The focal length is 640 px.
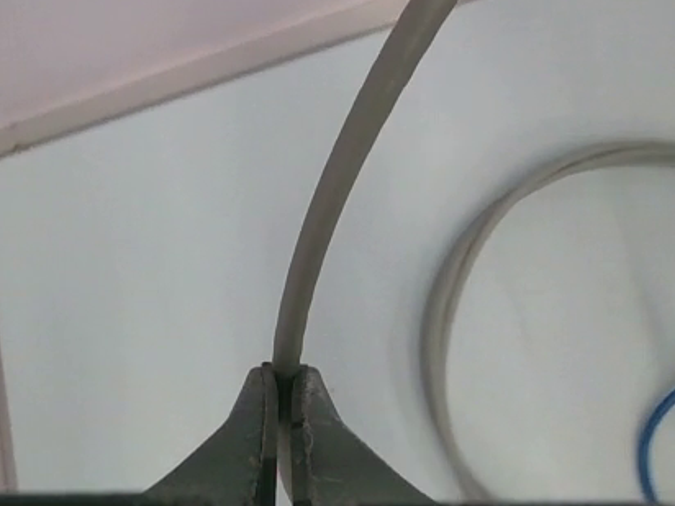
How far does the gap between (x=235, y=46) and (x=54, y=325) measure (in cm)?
25.2

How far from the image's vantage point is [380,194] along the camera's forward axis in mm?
448

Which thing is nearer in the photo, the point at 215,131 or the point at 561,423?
the point at 561,423

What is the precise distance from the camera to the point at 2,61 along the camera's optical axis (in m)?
0.444

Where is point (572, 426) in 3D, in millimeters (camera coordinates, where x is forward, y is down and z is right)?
(398, 108, 145)

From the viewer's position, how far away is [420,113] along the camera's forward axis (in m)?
0.454

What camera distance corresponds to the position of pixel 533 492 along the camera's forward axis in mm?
395

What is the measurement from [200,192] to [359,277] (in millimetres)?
137

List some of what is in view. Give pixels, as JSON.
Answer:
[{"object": "grey cable", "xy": [354, 144]}]

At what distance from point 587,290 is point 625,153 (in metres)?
0.090

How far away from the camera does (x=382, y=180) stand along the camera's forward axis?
44.9 cm

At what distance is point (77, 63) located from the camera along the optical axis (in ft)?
1.528

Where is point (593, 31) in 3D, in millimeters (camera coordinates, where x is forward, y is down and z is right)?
(443, -145, 168)

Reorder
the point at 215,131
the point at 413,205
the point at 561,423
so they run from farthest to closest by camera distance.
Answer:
the point at 215,131 > the point at 413,205 > the point at 561,423

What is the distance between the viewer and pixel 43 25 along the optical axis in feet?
1.370

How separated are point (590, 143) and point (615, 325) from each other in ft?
0.388

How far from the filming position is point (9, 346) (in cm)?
48.2
